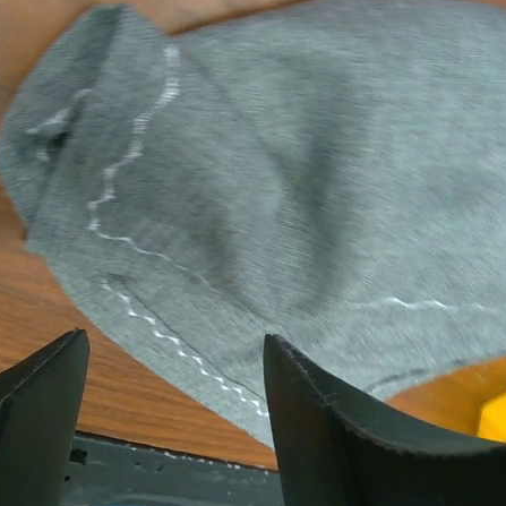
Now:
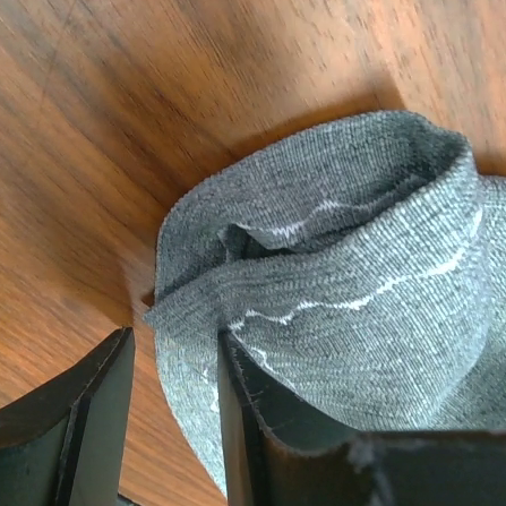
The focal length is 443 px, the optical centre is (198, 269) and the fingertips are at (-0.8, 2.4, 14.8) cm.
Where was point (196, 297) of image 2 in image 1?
[52, 212]
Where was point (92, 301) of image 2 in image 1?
out of view
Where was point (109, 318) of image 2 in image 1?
[6, 264]
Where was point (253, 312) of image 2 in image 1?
[92, 204]
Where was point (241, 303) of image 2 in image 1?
[82, 201]
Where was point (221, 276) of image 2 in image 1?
[56, 186]
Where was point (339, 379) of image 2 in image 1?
[175, 225]
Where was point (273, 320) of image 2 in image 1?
[105, 200]
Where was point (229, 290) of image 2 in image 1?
[68, 195]
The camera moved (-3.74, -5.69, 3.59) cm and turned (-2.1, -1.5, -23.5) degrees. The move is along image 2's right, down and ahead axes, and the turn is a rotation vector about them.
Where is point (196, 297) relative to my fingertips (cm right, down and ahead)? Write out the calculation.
In image 1: (52, 212)
Lens distortion: small
Corrected for the turn = (52, 212) rotated by (2.1, 1.5, 23.5) degrees = (101, 145)
Disparity in y = 145 − 297 = -152 px
Pixels from centre = 145 − 269 = -124 px
Depth = (focal length × move down − pixels from centre × move ahead) / disparity = (443 × (-5.69) − (-124) × 3.59) / (-152) = (-2520.67 − (-445.16)) / (-152) = -2075.51 / (-152) = 13.7 cm
Right of the camera = (x − centre x) × depth / focal length = (196 − 198) × 13.7 / 443 = -0.1 cm
Down from the camera = (y − centre y) × depth / focal length = (297 − 269) × 13.7 / 443 = 0.9 cm
Offset = (right, down, depth) − fingertips = (-0.1, 0.9, 13.7) − (-0.8, 2.4, 14.8) = (0.7, -1.5, -1.1) cm
Is that point where the fingertips would close? no
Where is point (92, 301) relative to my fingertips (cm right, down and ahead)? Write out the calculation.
In image 1: out of view, so can't triangulate
Depth by eye ≈ 14.7 cm
Right of the camera = (x − centre x) × depth / focal length = (92 − 198) × 14.7 / 443 = -3.5 cm
Down from the camera = (y − centre y) × depth / focal length = (301 − 269) × 14.7 / 443 = 1.1 cm
Offset = (right, down, depth) − fingertips = (-3.5, 1.1, 14.7) − (-0.8, 2.4, 14.8) = (-2.7, -1.3, -0.1) cm
Is that point where the fingertips would close? maybe
